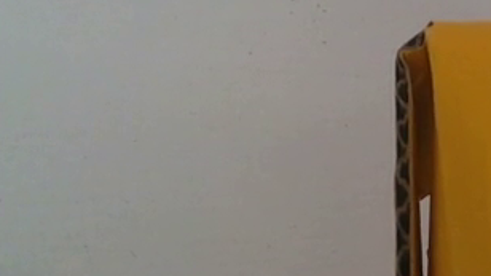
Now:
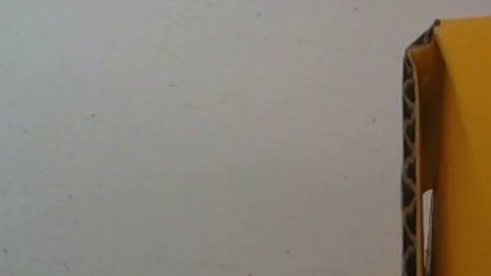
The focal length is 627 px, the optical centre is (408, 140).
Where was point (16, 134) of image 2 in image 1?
[78, 160]
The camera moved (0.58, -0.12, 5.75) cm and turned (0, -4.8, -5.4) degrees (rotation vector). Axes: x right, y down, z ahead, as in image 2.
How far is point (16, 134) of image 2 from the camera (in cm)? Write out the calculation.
Same point in image 1: (78, 160)
Lens distortion: small
With the camera's turn undone = (78, 160) rotated by (0, 4.8, 5.4) degrees = (142, 132)
Shift in x = 142 - 16 = 126 px
Pixels from centre = 142 - 408 = -266 px
Depth = (focal length * move right - pixels from centre * move ahead) / shift = (627 * 0.58 - (-266) * 5.75) / 126 = (363.66 - (-1529.5)) / 126 = 1893.16 / 126 = 15.0 cm
